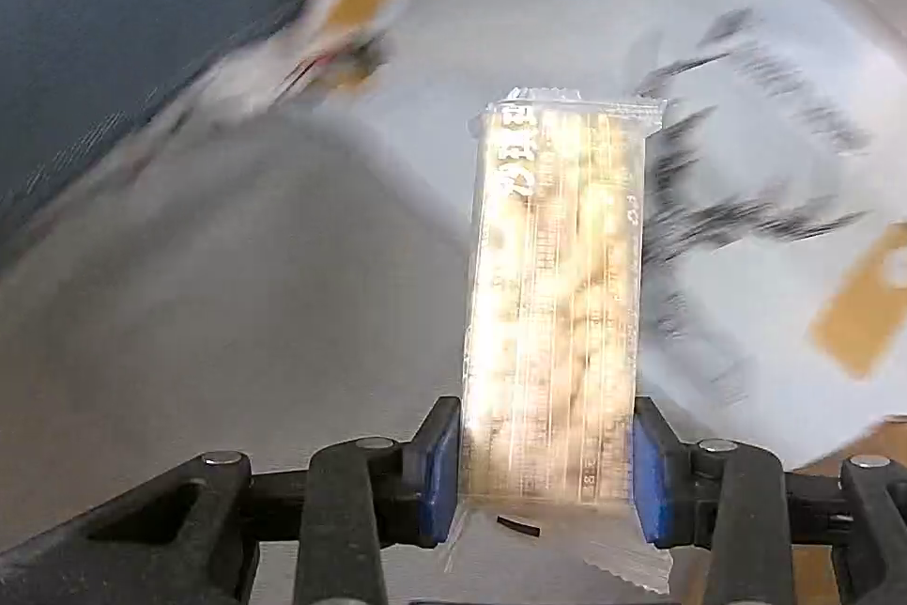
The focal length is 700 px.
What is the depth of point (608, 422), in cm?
14.0
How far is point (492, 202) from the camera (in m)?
0.149
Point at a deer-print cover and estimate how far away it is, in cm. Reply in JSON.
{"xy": [804, 201], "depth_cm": 45.7}
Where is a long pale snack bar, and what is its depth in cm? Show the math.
Position in the image: (555, 295)
Edges: (535, 517), (573, 97)
Size in pixels = √((573 - 535)² + (517 - 97)²) = 422 px
True size ≈ 9.1 cm
Distance = focal length × true size / size in pixels = 700 × 9.1 / 422 = 15.1 cm
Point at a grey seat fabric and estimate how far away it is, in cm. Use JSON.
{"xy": [192, 295], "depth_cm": 27.0}
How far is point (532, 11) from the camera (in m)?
0.438
